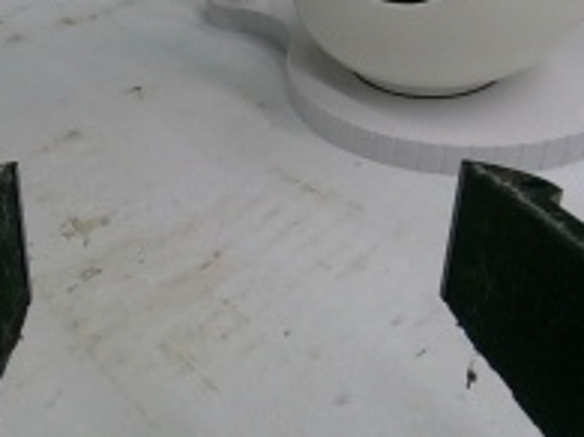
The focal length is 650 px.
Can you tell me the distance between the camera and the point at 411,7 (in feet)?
0.86

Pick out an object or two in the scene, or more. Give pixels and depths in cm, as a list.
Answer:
- white egg-shaped bowl (450, 25): 26.5 cm

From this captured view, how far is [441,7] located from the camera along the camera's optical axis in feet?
0.85

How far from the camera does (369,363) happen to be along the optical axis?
8.59 inches

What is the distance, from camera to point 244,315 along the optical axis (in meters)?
0.23

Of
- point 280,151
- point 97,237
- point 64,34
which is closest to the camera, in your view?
point 97,237

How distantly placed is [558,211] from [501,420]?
0.12m

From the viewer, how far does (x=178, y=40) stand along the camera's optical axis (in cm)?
40.7

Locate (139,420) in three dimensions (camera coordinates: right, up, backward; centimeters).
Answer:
(-4.9, -6.5, -20.1)

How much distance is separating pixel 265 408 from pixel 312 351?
27 mm

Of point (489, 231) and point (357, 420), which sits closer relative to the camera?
point (489, 231)

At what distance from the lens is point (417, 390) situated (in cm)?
21.0

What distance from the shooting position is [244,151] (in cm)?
31.2

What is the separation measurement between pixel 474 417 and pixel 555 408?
120 millimetres

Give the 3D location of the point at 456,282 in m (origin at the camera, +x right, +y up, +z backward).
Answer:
(0.028, -0.011, -0.117)

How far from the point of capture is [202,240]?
26.5 cm

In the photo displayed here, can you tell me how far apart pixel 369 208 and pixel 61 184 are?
0.14 metres

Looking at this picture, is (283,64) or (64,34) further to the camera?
(64,34)
